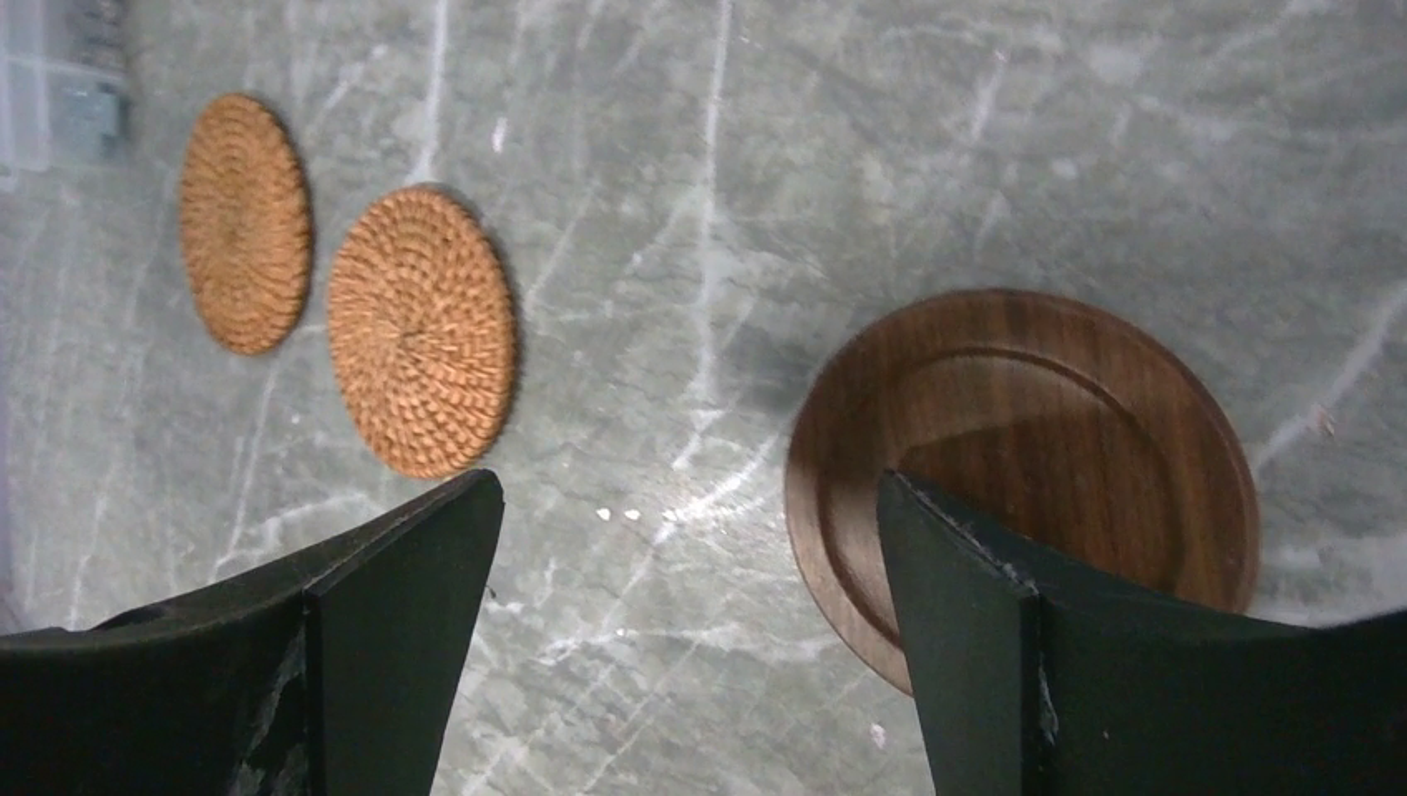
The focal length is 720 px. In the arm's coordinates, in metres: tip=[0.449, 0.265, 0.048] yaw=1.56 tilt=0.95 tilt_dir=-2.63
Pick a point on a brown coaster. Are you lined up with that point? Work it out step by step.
Brown coaster: at (1004, 393)
Spot straight below the gripper: (771, 460)
Error right in the image ~ 0.055 m
Error up in the image ~ 0.020 m
Image right, in the arm's axes = (cos(yaw), sin(yaw)) = (cos(1.56), sin(1.56)) = (0.011, 1.000)
Image up, in the arm's axes = (-sin(yaw), cos(yaw)) = (-1.000, 0.011)
Move = error right * image right + error up * image up = 0.055 * (0.011, 1.000) + 0.020 * (-1.000, 0.011) = (-0.019, 0.055) m
Goal = tip + move = (0.449, 0.265) + (-0.019, 0.055) = (0.430, 0.320) m
Distance to move = sqrt((-0.019)**2 + 0.055**2) = 0.058 m
Lined up (within 0.02 m)? 0.058 >= 0.02, so no
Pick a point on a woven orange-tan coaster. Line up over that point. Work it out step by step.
Woven orange-tan coaster: at (422, 330)
Spot straight below the gripper: (771, 460)
Error right in the image ~ -0.128 m
Error up in the image ~ 0.032 m
Image right, in the arm's axes = (cos(yaw), sin(yaw)) = (cos(1.56), sin(1.56)) = (0.011, 1.000)
Image up, in the arm's axes = (-sin(yaw), cos(yaw)) = (-1.000, 0.011)
Move = error right * image right + error up * image up = -0.128 * (0.011, 1.000) + 0.032 * (-1.000, 0.011) = (-0.033, -0.128) m
Goal = tip + move = (0.449, 0.265) + (-0.033, -0.128) = (0.416, 0.137) m
Distance to move = sqrt((-0.033)**2 + (-0.128)**2) = 0.132 m
Lined up before moving (within 0.02 m)? 0.132 >= 0.02, so no
